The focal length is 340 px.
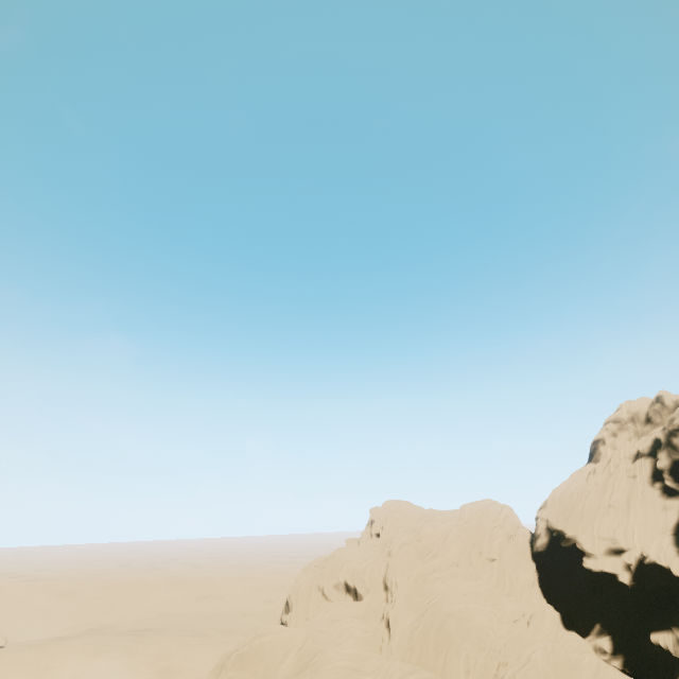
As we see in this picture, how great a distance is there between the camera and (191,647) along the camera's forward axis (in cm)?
6550

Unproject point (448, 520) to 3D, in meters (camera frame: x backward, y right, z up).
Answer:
(-57.47, 18.41, -30.62)

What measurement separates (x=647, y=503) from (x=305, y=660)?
135 ft

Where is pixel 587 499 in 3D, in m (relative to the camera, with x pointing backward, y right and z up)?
(-43.78, 31.95, -20.59)

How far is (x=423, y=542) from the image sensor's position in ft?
166

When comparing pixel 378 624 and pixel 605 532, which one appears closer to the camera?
pixel 605 532

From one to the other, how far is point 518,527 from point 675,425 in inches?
982

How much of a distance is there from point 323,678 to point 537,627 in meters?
27.9

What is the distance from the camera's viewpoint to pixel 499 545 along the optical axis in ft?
160

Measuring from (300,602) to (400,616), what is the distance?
1935 cm

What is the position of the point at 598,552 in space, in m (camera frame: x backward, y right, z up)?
(-39.12, 29.89, -24.51)

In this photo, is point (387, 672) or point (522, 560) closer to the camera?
point (387, 672)

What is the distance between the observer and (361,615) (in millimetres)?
45344

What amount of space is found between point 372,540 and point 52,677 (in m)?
50.2

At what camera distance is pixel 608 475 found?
4503 centimetres

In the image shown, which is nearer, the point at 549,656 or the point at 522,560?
the point at 549,656

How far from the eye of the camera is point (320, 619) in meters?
43.9

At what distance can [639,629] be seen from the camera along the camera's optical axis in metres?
34.3

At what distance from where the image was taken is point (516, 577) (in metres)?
45.2

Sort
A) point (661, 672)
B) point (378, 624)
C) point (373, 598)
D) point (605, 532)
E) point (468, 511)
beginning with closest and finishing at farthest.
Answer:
point (661, 672)
point (605, 532)
point (378, 624)
point (373, 598)
point (468, 511)

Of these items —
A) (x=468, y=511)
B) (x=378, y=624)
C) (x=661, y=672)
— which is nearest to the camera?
(x=661, y=672)

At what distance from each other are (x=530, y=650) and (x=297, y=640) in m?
23.5

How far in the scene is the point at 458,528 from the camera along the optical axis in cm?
5141
